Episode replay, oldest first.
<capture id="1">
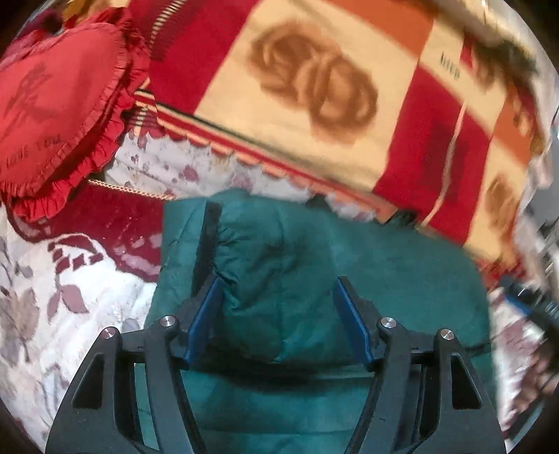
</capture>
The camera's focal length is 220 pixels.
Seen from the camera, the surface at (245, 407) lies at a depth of 4.3 in.
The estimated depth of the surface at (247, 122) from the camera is 10.1 in.
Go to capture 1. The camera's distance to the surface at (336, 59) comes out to 9.1 in.
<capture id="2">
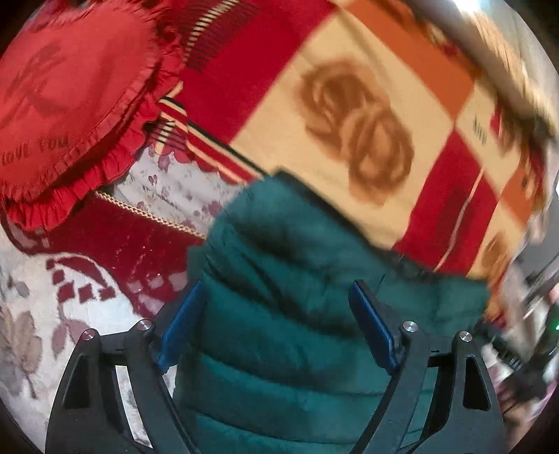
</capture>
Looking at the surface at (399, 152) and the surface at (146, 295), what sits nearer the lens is the surface at (146, 295).
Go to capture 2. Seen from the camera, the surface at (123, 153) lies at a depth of 8.8 in.
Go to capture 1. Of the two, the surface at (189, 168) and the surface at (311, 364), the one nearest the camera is the surface at (311, 364).
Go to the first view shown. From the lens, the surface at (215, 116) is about 9.9 in away.
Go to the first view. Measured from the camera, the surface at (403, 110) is 10.2 in away.
